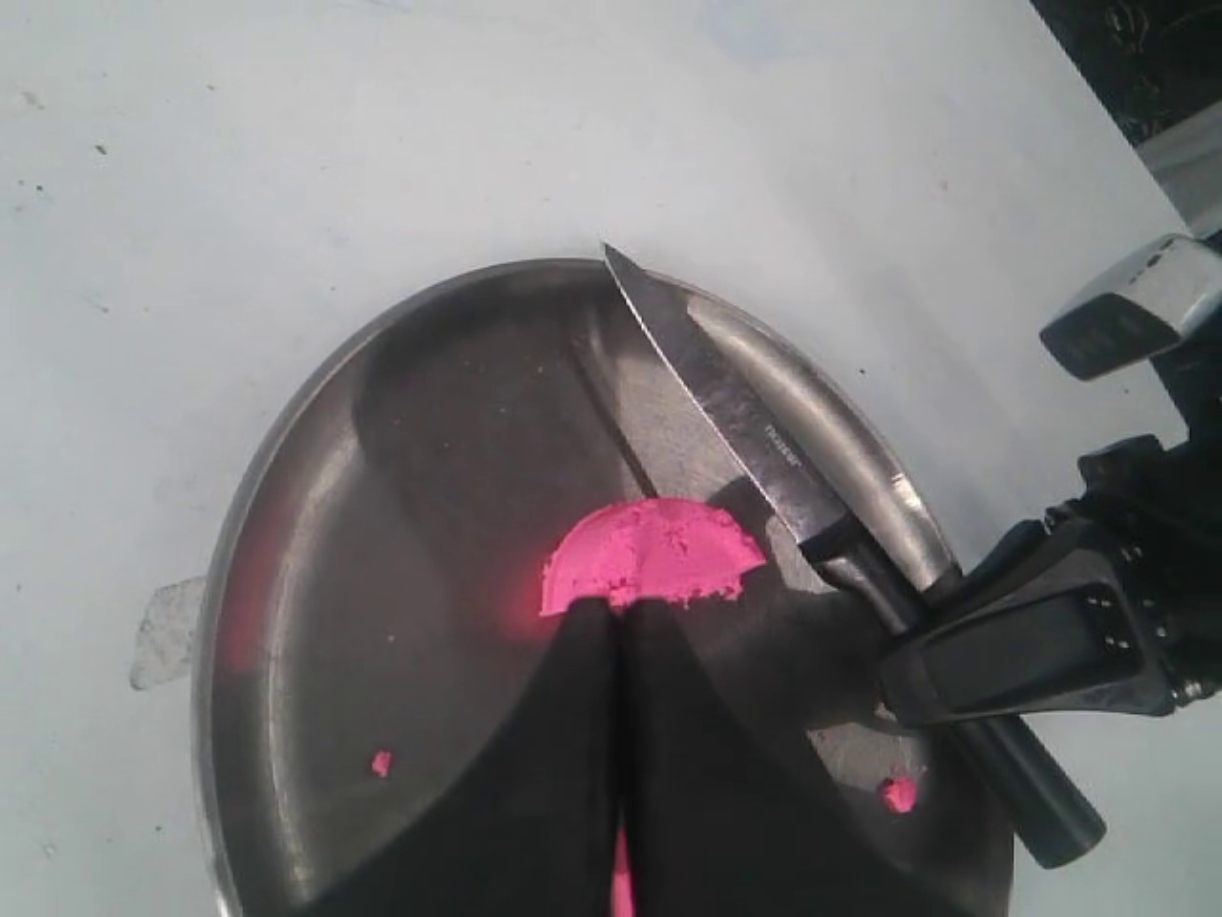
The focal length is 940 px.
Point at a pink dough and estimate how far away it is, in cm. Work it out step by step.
Position in the image: (673, 549)
Edge pixels: (548, 561), (755, 542)
Apparent span = sqrt((755 - 548)**2 + (561 - 542)**2) = 208 px
Real span ~ 6.2 cm
Distance = focal length * real span / apparent span = 940 * 6.2 / 208 = 28.0 cm
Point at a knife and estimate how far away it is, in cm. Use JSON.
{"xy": [1058, 822], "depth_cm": 25.4}
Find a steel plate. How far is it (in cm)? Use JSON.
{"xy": [503, 405], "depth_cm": 28.4}
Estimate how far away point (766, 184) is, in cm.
40.4
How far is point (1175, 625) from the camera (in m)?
0.219
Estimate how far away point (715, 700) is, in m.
0.091
